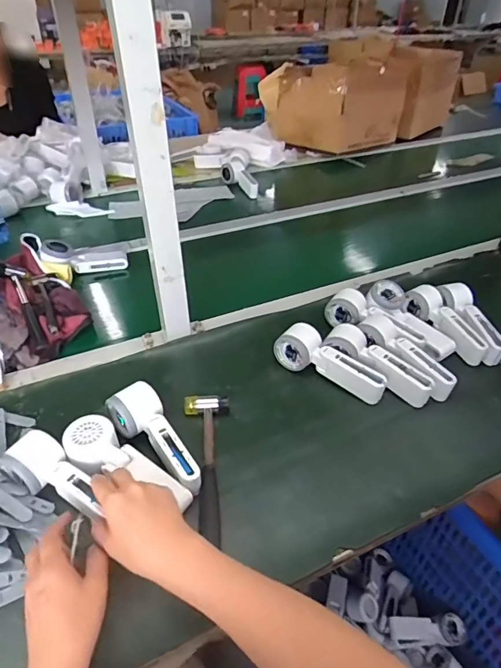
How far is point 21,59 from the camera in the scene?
5.138 ft

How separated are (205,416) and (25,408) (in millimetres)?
256

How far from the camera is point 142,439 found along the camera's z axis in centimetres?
57.0

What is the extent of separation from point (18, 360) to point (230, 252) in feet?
5.567

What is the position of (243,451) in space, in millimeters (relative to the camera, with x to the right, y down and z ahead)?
(-9, 149, 567)

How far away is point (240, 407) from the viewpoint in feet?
2.063

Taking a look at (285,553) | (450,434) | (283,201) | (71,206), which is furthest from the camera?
(283,201)

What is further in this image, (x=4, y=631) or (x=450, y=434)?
(x=450, y=434)

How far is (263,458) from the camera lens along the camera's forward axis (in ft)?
1.842

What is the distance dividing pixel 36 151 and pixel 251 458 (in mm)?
1087

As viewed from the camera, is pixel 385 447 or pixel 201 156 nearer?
pixel 385 447

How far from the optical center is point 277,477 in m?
0.537

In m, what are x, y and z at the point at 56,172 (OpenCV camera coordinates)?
(-0.515, -0.429, 1.192)

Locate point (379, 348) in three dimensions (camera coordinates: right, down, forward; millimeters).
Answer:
(190, 22, 661)

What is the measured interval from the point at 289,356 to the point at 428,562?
0.726 meters

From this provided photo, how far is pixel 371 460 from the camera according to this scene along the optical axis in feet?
1.861

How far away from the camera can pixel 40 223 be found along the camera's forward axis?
3.825ft

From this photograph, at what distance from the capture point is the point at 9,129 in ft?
5.504

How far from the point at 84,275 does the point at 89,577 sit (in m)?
0.649

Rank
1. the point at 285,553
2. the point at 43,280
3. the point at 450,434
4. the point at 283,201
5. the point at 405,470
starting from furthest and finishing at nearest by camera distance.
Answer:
the point at 283,201 → the point at 43,280 → the point at 450,434 → the point at 405,470 → the point at 285,553

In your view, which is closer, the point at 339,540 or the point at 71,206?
the point at 339,540

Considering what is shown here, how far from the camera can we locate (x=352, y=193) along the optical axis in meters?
1.643

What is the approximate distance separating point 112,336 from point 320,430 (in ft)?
1.787
